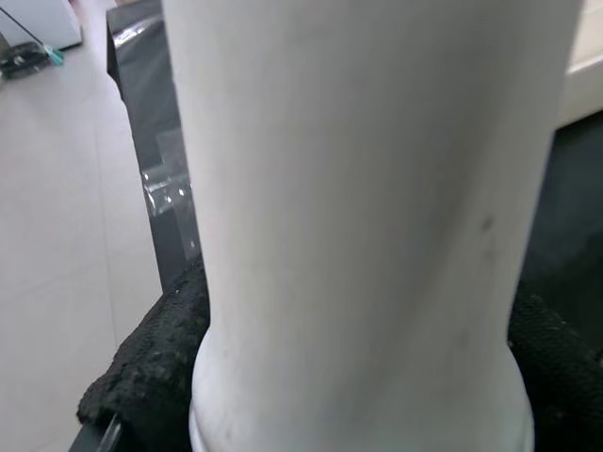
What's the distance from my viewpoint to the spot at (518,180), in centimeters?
~6.3 centimeters
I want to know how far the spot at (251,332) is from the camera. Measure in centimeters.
~6.6 centimeters
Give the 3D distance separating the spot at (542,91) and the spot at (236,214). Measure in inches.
~2.2 inches
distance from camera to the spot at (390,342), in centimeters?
~6.4 centimeters
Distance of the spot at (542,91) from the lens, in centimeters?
~6.3 centimeters
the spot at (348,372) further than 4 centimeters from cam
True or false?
true
